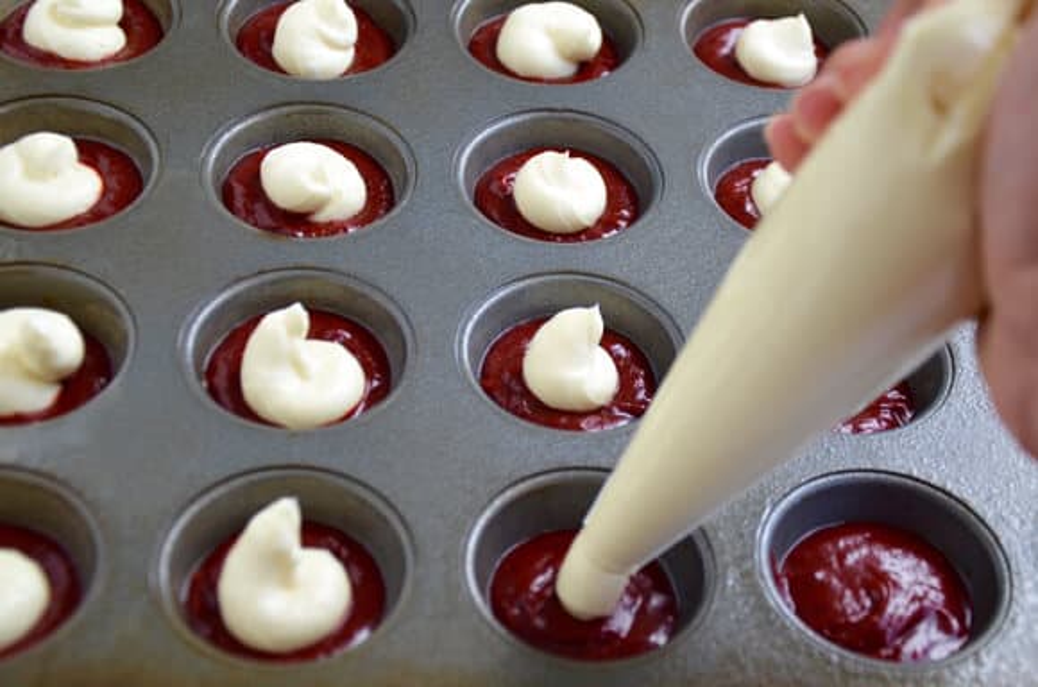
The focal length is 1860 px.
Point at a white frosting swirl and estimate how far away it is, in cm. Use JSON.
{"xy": [281, 584], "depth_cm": 34.2}
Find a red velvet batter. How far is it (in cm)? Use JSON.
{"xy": [323, 648], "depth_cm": 34.5}
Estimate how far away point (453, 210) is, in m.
0.420
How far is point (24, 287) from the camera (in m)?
0.396
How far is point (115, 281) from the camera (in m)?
0.394
